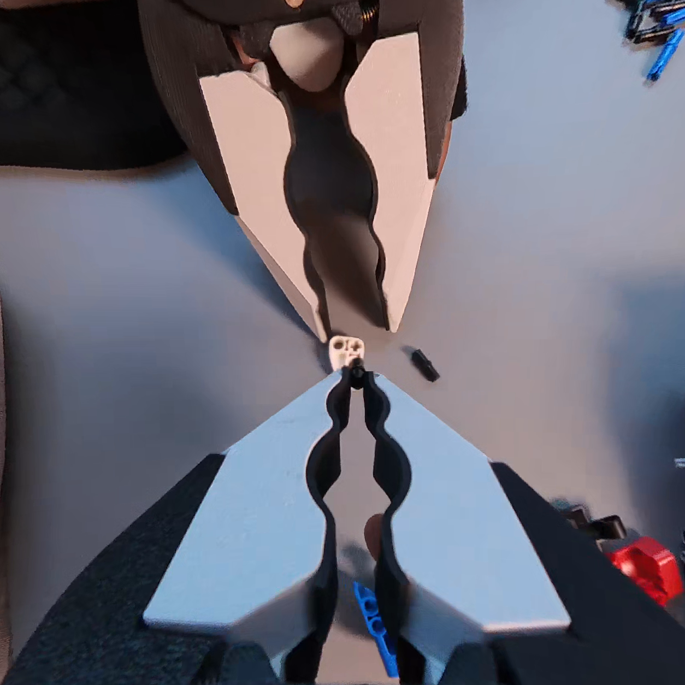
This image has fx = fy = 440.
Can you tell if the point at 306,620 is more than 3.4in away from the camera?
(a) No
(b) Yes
a
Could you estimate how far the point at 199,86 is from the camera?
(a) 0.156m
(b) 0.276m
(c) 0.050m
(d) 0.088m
a
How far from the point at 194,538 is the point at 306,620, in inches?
0.9in
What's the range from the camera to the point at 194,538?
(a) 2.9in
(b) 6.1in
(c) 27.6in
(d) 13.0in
a
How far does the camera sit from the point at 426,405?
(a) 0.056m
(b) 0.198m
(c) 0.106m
b
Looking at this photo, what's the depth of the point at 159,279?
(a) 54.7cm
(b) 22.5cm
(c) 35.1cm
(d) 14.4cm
b
